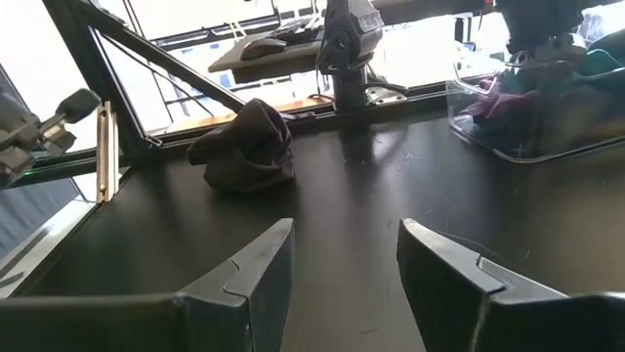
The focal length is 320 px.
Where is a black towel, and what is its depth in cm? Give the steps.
Position in the image: (245, 147)
Edge pixels: (210, 185), (287, 127)
Apparent size = √((287 − 210)² + (185 − 127)²) = 96 px
Actual size ≈ 11.7 cm
Distance from the camera = focal length × actual size ÷ apparent size = 320 × 11.7 ÷ 96 = 39.0 cm
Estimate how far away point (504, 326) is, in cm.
5.4
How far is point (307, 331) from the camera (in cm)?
21.3
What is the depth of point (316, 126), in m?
0.511
